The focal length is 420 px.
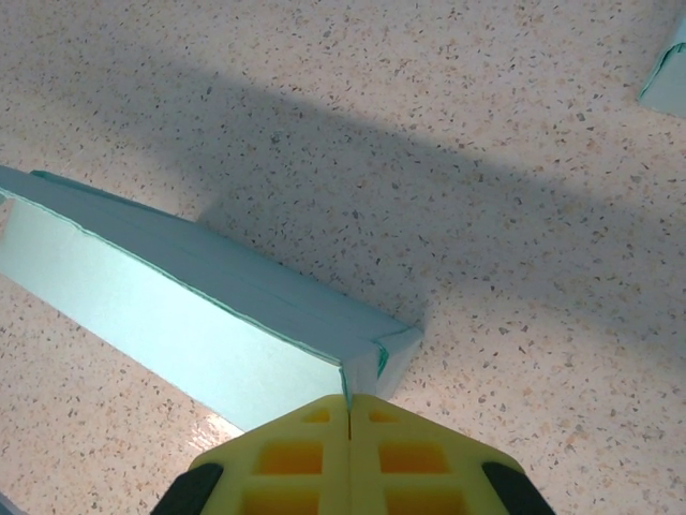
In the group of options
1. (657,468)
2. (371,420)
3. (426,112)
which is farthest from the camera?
(426,112)

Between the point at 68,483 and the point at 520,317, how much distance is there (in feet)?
0.938

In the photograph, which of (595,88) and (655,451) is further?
(595,88)

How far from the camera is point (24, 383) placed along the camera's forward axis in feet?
0.923

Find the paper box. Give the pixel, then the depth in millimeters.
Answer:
(193,312), 128 millimeters

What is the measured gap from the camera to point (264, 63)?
0.268 metres

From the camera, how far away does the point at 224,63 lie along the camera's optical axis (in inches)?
10.89

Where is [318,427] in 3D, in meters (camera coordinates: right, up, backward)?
(-0.005, -0.030, -0.075)

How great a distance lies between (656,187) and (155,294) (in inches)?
8.64

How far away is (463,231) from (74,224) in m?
0.170

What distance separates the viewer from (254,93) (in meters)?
0.266

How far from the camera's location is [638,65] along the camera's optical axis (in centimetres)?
20.4

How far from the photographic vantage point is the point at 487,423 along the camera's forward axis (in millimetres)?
198

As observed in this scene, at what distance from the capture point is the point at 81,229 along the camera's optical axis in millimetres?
141

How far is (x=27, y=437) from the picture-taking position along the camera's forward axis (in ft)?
0.896

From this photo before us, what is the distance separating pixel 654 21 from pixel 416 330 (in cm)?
19.3

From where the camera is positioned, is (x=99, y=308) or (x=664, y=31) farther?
(x=664, y=31)

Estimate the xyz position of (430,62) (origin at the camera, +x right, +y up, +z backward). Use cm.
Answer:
(4.8, 11.2, -23.5)
